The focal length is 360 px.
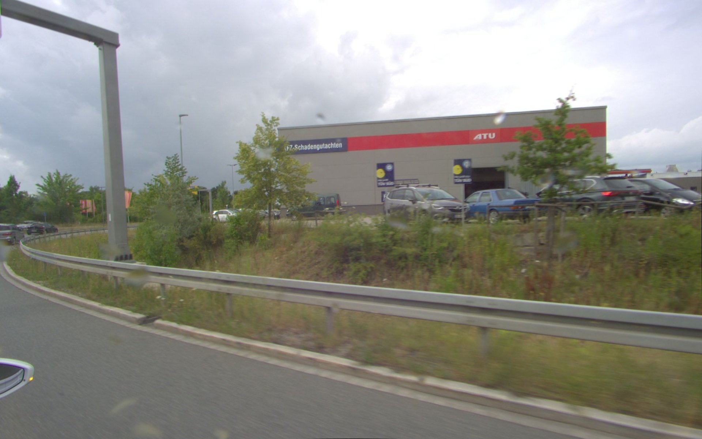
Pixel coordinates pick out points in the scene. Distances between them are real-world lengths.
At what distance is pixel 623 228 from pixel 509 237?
3391mm

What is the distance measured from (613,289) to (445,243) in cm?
455

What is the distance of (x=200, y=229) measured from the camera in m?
17.8

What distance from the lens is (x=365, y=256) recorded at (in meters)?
10.8

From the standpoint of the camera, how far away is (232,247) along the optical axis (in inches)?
656

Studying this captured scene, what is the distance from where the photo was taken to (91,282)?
8429mm

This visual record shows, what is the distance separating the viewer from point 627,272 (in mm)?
9850

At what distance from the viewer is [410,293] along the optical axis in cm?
993

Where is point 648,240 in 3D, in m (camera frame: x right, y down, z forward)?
(8.28, 0.37, 9.99)

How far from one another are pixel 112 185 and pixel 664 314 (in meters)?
15.2

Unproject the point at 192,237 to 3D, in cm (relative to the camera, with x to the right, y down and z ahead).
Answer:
(-802, 55, 1809)

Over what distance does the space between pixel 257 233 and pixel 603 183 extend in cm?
1430

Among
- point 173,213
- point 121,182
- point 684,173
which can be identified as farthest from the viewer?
point 684,173

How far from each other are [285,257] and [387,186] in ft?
14.2

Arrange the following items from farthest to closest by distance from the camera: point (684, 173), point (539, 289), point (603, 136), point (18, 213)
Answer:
1. point (18, 213)
2. point (684, 173)
3. point (603, 136)
4. point (539, 289)

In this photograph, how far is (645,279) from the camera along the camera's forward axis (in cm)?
959

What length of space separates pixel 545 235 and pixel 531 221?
2.24ft

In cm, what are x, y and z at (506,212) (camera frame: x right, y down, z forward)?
(573, -51, 1322)

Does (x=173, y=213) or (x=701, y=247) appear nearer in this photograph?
(x=701, y=247)

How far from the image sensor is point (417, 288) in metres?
9.80

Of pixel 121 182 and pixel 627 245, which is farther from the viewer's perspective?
pixel 121 182

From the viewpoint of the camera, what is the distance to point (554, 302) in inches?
358
